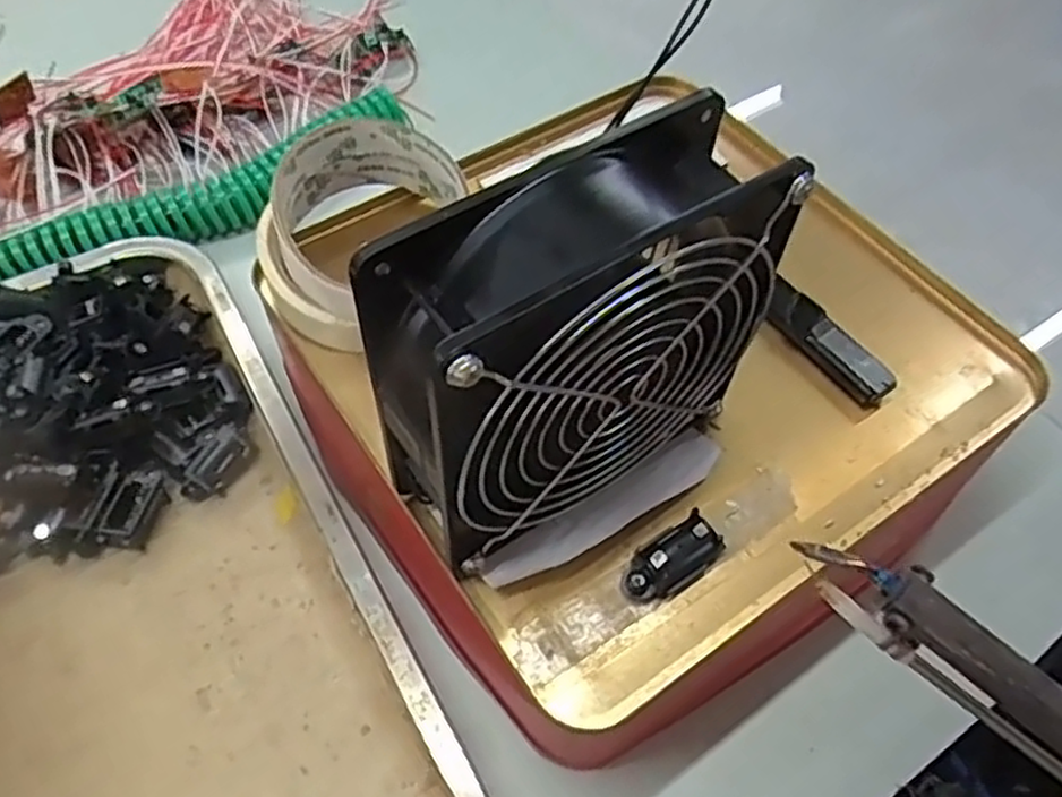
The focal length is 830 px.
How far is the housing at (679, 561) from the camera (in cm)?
27.3
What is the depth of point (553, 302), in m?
0.225
